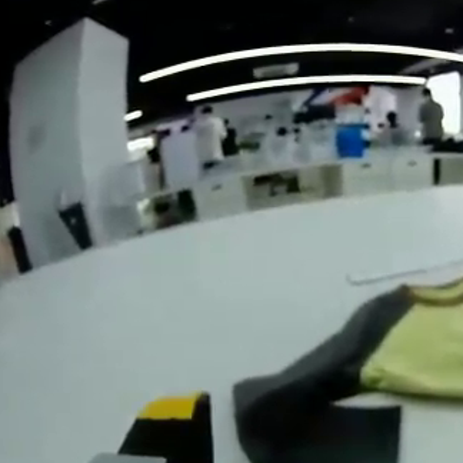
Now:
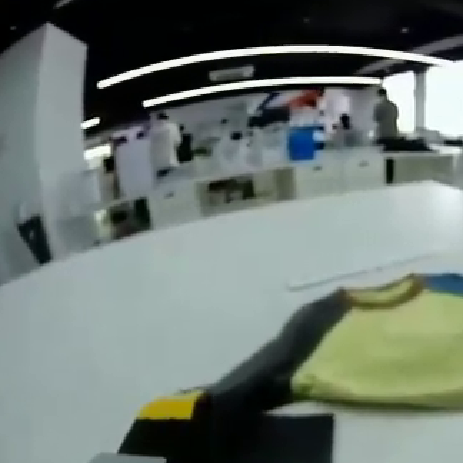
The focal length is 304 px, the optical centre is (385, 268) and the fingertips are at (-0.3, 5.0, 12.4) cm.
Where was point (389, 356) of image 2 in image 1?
[454, 352]
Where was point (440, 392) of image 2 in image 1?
out of view
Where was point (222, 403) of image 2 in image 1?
[290, 393]
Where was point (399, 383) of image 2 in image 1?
out of view
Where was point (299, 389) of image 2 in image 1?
[368, 381]
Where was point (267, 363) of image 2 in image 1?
[335, 355]
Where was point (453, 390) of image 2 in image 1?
out of view
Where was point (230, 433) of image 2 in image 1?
[297, 423]
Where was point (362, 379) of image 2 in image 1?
[429, 373]
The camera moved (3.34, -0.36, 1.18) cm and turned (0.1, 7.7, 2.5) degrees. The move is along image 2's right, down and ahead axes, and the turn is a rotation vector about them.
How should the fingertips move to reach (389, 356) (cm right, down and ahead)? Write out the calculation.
In image 1: (454, 352)
Lens distortion: too large to triangulate
Depth by eye ≈ 32.9 cm
Right of the camera ≈ 0.4 cm
Down from the camera ≈ 9.8 cm
From the fingertips = (right, down, depth) − fingertips = (0.4, 9.8, 32.9) − (-0.3, 5.0, 12.4) = (0.7, 4.8, 20.5) cm
Between the fingers? no
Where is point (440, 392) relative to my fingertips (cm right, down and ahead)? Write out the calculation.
In image 1: out of view, so can't triangulate
Depth by eye ≈ 26.5 cm
Right of the camera ≈ 5.2 cm
Down from the camera ≈ 11.6 cm
From the fingertips = (right, down, depth) − fingertips = (5.2, 11.6, 26.5) − (-0.3, 5.0, 12.4) = (5.5, 6.6, 14.1) cm
Between the fingers? no
